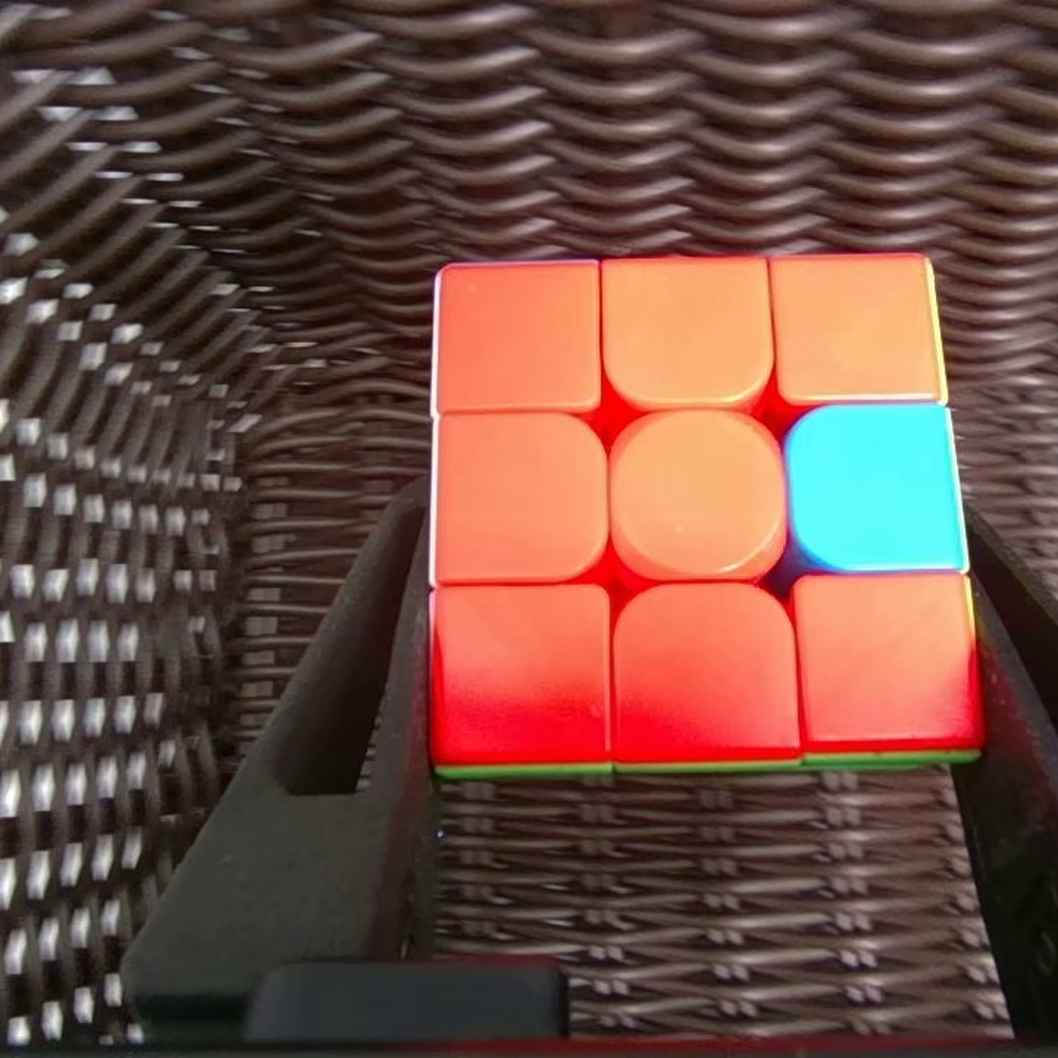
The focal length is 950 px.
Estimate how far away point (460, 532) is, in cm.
10.6
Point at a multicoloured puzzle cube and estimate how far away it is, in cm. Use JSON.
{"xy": [703, 619], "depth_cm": 10.2}
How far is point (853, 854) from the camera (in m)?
0.165
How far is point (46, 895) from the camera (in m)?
0.139
